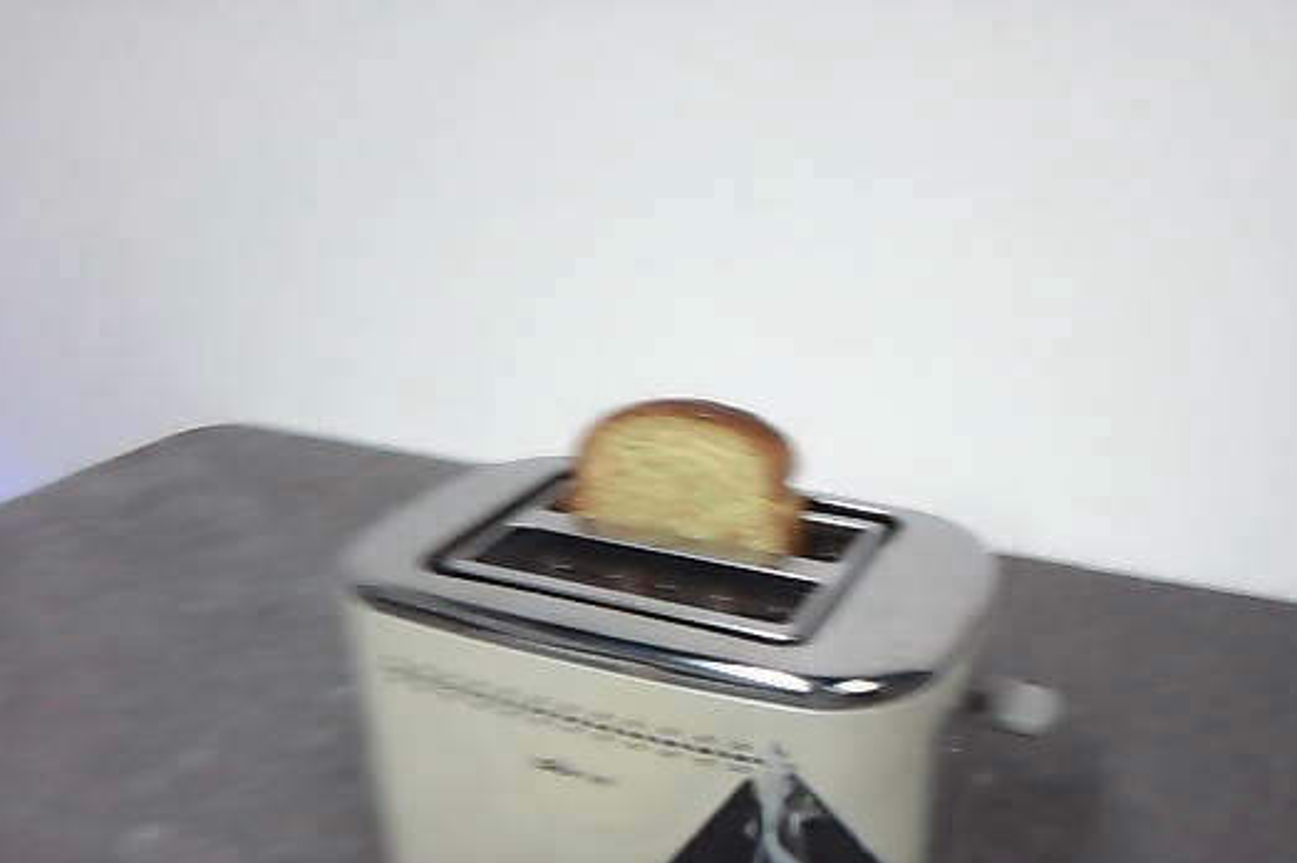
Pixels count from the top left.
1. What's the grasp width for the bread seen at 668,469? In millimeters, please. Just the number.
56
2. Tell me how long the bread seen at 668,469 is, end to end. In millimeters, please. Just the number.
87
